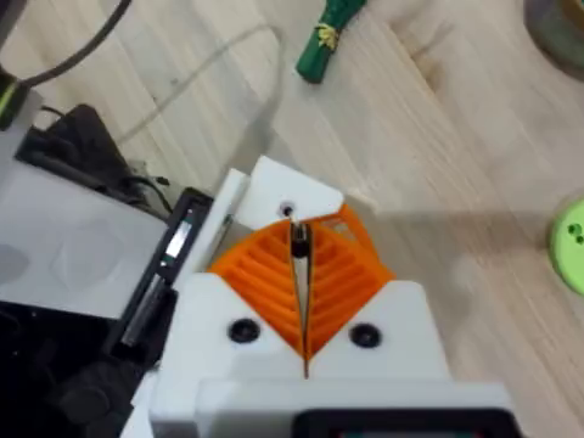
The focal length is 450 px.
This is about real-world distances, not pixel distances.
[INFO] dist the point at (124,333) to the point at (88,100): 0.321 m
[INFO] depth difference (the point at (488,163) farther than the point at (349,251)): 0.208 m
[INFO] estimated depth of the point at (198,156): 0.440 m
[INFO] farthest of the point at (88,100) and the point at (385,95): the point at (88,100)
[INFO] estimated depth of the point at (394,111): 0.400 m
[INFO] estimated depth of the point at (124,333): 0.234 m
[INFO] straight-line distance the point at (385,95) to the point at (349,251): 0.265 m
